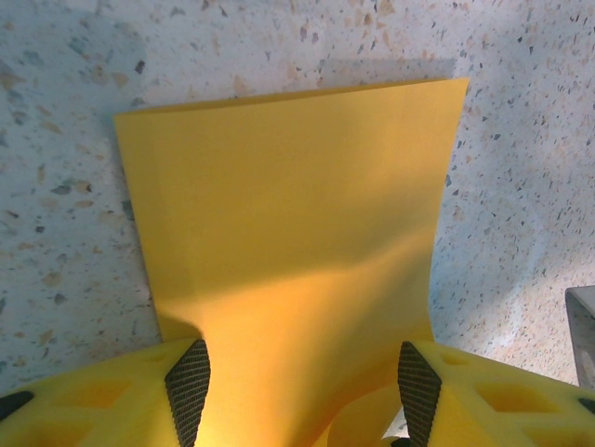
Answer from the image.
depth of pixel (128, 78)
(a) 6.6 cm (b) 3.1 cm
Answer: (a)
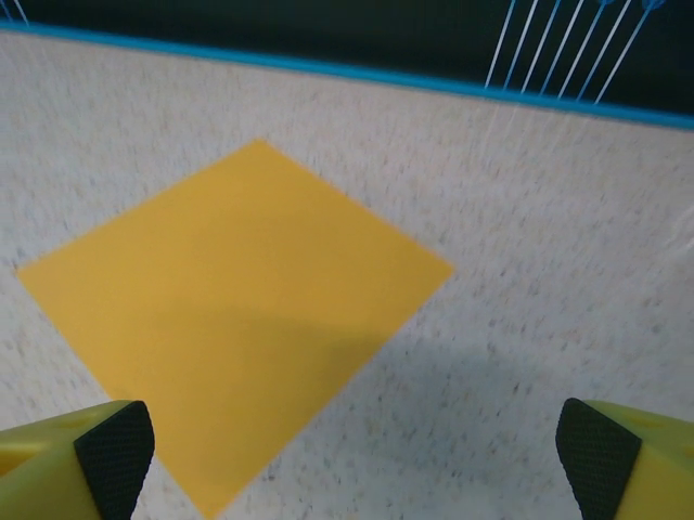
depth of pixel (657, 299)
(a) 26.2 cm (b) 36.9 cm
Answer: (a)
